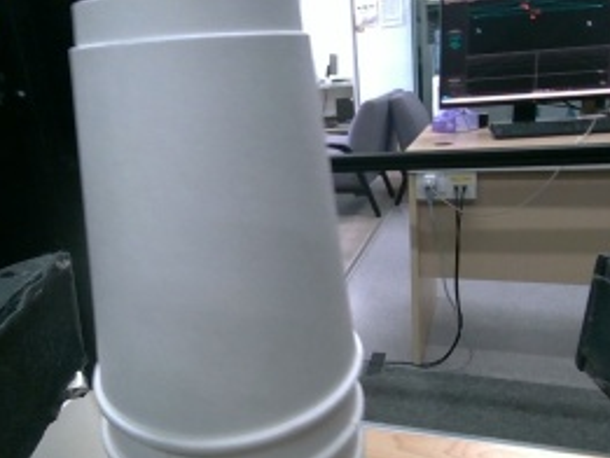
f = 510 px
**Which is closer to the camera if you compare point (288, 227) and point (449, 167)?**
Point (288, 227), by the look of it.

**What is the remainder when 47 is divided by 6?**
The remainder is 5, because 6 times 7 is 42 and 47 minus 42 is 5.

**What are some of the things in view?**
Stacked cups, desk, monitor, keyboard, chairs, cables, wall socket

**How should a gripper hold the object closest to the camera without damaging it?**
Grip it gently around the sides, since squeezing too hard could crush its thin walls.

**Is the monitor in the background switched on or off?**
Switched on

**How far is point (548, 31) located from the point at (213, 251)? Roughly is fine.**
roughly 1.8 m

